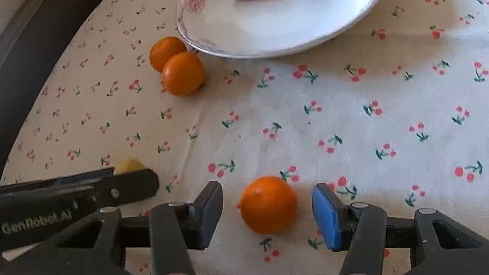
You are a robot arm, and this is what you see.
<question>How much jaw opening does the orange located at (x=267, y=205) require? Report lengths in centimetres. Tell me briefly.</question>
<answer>In reality, the orange located at (x=267, y=205) is 2.7cm wide.</answer>
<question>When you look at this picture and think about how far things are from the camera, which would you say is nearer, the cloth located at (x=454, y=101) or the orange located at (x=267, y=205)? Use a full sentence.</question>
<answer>Weighing the cloth located at (x=454, y=101) against the orange located at (x=267, y=205) for camera distance, the nearer is the orange.</answer>
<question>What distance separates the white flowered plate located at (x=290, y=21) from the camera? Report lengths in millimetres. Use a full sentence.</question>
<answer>Seen from the camera, the white flowered plate located at (x=290, y=21) lies at a depth of 247mm.</answer>
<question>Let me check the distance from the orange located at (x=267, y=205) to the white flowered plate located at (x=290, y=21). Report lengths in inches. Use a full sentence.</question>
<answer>The real-world distance between the orange located at (x=267, y=205) and the white flowered plate located at (x=290, y=21) is approximately 6.5in.</answer>
